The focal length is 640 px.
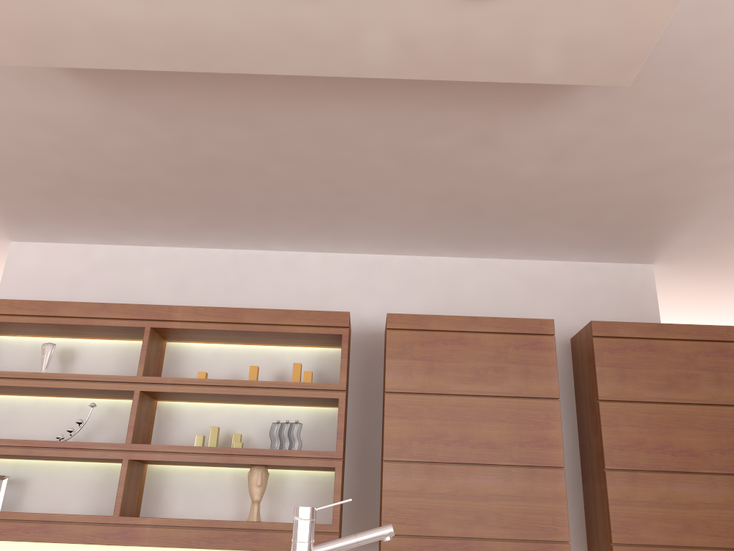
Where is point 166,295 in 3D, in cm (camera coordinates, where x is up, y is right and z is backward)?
(-12, -121, -385)

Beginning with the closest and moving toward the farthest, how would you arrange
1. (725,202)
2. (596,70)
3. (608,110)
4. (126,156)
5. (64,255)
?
(596,70) < (608,110) < (126,156) < (725,202) < (64,255)

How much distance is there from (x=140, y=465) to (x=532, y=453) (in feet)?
6.61

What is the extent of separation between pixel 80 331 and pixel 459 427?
2122 mm

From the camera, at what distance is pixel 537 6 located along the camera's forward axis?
184cm

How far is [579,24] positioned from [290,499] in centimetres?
264

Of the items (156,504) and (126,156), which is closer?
(126,156)

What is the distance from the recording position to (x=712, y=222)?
3.38m

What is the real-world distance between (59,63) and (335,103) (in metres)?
1.00

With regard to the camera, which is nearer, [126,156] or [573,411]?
[126,156]

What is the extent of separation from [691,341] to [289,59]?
2588 millimetres

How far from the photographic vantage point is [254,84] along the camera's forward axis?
2.44 m

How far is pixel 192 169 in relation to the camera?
306 centimetres

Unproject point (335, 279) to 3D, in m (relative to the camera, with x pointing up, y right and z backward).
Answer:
(-0.02, -0.20, -3.89)

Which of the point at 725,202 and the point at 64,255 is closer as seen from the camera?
the point at 725,202

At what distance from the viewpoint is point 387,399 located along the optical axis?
3.26 meters

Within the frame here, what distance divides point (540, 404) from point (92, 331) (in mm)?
2438

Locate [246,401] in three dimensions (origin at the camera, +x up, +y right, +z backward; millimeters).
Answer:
(-682, -651, -3447)

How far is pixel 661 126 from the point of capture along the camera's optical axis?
2603mm

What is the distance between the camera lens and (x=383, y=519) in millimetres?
3053

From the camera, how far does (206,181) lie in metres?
3.17

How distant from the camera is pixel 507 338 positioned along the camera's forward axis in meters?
3.38

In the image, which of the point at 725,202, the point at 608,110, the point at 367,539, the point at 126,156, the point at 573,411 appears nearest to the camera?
the point at 367,539
